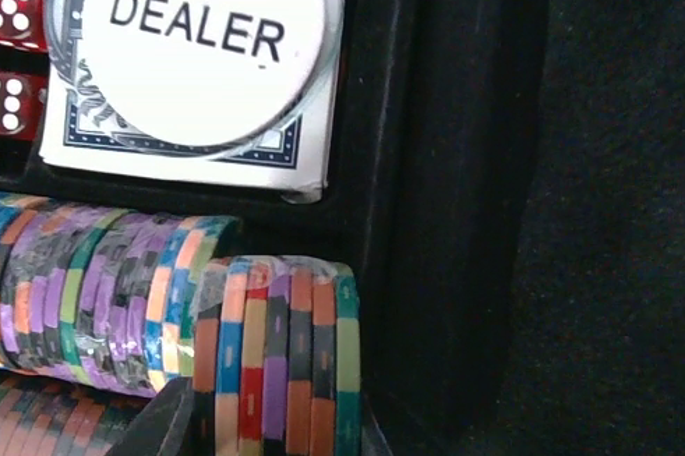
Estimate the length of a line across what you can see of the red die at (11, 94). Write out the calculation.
True size ≈ 1.5 cm
Edge pixels: (4, 134), (15, 73)
Size in the image = √((15 − 4)² + (134 − 73)²) = 62 px
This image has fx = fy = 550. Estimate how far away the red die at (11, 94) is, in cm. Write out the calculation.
Distance from the camera = focal length × true size ÷ size in the image = 550 × 1.5 ÷ 62 = 13.3 cm
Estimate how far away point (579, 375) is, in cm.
8.4
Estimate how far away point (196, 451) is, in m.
0.067
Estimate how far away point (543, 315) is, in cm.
9.0
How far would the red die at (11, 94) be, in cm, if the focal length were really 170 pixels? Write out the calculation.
Distance from the camera = focal length × true size ÷ size in the image = 170 × 1.5 ÷ 62 = 4.1 cm
